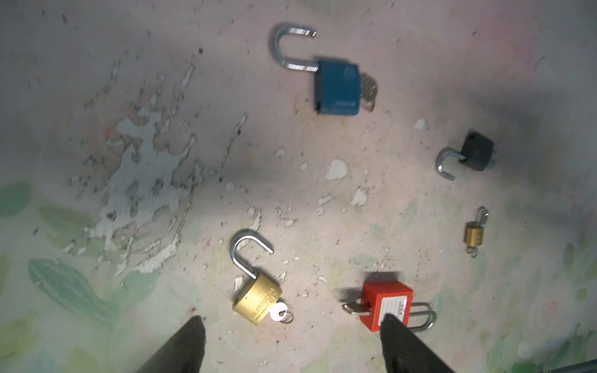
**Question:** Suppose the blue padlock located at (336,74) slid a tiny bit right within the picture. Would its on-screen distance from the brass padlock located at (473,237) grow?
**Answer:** No

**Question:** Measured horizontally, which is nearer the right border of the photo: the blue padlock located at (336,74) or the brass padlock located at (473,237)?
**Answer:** The brass padlock

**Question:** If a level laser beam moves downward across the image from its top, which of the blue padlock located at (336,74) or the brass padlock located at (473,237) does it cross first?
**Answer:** The blue padlock

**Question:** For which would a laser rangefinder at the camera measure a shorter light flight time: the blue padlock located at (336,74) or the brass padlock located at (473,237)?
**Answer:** The blue padlock

